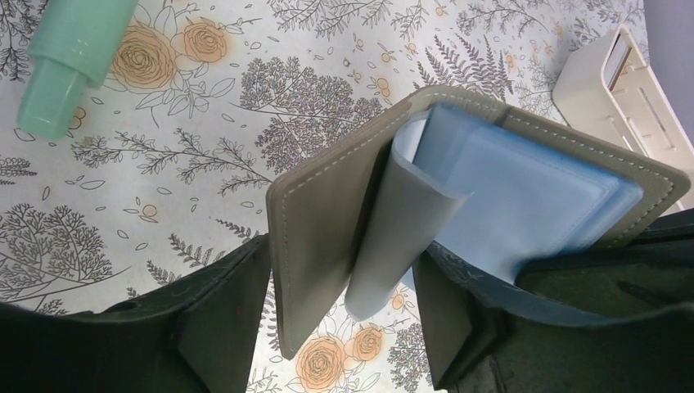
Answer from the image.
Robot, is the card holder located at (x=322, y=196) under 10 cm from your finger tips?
yes

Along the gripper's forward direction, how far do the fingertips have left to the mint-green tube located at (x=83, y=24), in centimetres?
9.7 cm

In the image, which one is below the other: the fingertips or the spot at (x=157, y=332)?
the spot at (x=157, y=332)

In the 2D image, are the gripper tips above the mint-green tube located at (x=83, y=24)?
no

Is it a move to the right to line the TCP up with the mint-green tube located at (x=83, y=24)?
no

